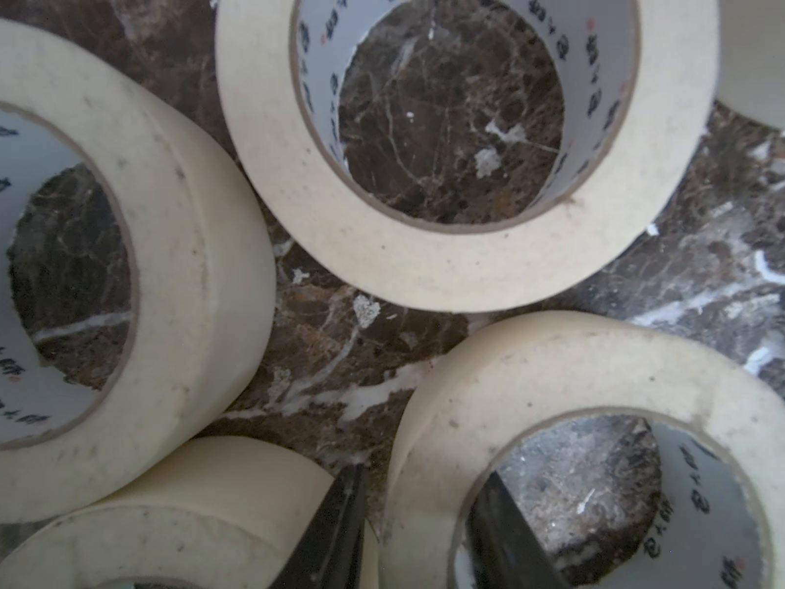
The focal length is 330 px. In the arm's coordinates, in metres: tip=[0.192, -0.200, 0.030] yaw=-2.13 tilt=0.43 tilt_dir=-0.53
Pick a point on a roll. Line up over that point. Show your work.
Roll: at (51, 442)
Where the gripper would land: (416, 480)
Error right in the picture ≈ -0.092 m
Error up in the picture ≈ 0.017 m
Picture right, in the arm's axes = (cos(yaw), sin(yaw)) = (cos(-2.13), sin(-2.13)) = (-0.531, -0.848)
Picture up, in the arm's axes = (-sin(yaw), cos(yaw)) = (0.848, -0.531)
Move = error right · picture right + error up · picture up = -0.092 · (-0.531, -0.848) + 0.017 · (0.848, -0.531) = (0.063, 0.069) m
New position = tip + move = (0.192, -0.200) + (0.063, 0.069) = (0.255, -0.131) m
Length of the move = √(0.063² + 0.069²) = 0.093 m
Lined up before moving (within 0.02 m)? 0.093 ≥ 0.02, so no
